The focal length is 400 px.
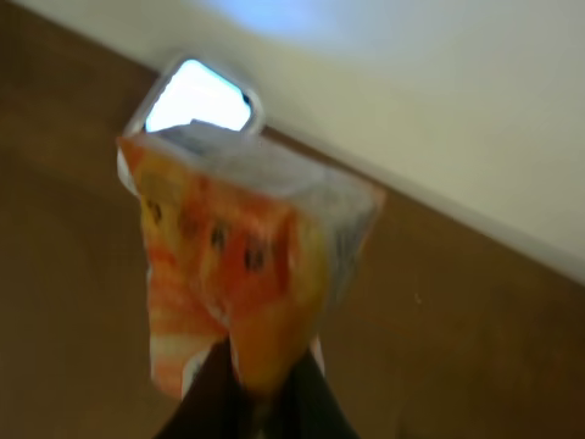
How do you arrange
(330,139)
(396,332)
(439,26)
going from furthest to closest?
(330,139) → (396,332) → (439,26)

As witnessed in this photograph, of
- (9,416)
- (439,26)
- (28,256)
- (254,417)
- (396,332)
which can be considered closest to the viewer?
(254,417)

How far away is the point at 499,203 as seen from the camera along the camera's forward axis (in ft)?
1.409

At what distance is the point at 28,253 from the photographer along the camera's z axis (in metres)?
0.336

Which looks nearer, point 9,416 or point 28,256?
point 9,416

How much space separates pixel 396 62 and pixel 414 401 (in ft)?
1.004

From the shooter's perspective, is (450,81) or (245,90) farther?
(245,90)

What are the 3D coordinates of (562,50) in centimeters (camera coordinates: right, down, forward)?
(16.9, -10.6, 26.4)

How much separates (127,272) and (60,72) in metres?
0.226

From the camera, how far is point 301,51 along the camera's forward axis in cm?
33.9

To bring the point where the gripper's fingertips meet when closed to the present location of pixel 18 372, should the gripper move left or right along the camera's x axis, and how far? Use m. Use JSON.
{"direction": "left", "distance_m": 0.219}

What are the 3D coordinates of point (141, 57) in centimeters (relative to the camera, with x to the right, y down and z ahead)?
(-16.5, -17.7, 41.7)

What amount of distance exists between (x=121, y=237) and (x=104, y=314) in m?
0.072

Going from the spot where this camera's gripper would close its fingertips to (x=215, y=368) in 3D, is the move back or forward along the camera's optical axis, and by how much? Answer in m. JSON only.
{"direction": "back", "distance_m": 0.022}

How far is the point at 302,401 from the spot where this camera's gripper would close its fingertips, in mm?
33

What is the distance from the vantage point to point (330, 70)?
0.347m

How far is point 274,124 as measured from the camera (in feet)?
1.437

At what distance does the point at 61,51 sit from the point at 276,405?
0.463 meters

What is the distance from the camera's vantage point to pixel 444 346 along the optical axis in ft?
1.350

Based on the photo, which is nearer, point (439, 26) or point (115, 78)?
point (439, 26)

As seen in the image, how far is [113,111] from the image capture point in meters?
0.394

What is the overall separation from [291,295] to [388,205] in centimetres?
38.5

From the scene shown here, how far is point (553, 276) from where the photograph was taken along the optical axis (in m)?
0.469

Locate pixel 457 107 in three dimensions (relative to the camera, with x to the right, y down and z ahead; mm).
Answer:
(133, -91, 335)

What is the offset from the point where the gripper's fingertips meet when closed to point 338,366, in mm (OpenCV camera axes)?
(52, 104, 284)

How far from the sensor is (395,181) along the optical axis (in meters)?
0.460

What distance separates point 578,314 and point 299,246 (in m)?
0.509
